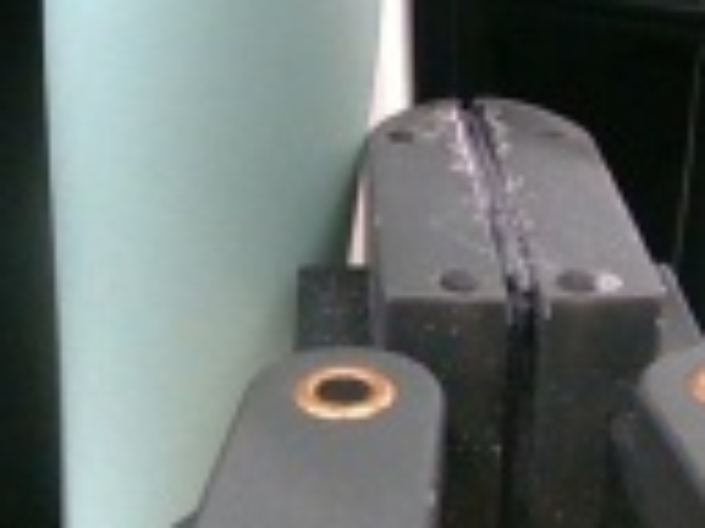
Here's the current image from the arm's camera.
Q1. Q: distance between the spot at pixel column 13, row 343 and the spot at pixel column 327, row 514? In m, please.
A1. 1.292 m

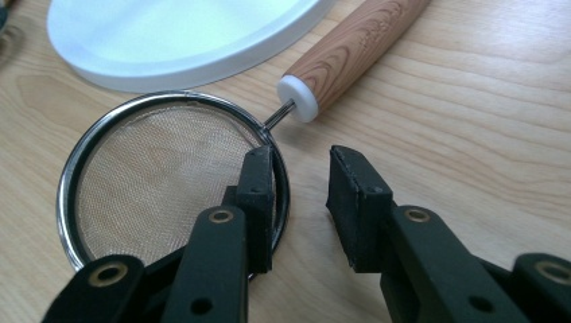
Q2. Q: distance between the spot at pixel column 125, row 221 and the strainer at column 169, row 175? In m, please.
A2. 0.026 m

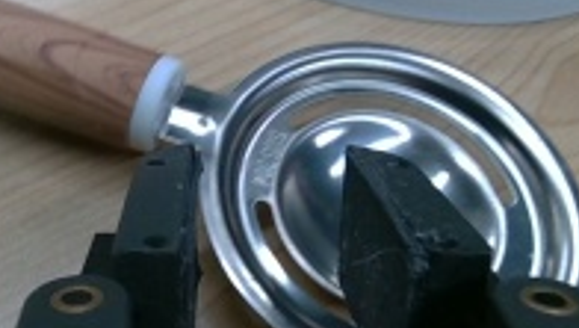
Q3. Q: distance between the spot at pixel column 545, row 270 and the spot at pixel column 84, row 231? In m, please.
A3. 0.080 m

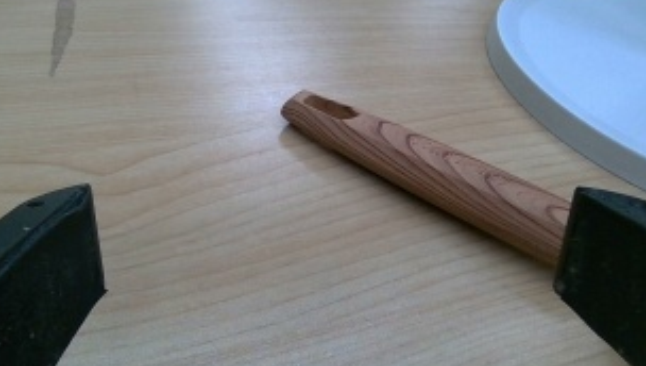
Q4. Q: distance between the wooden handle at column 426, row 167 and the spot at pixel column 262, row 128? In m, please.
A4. 0.066 m

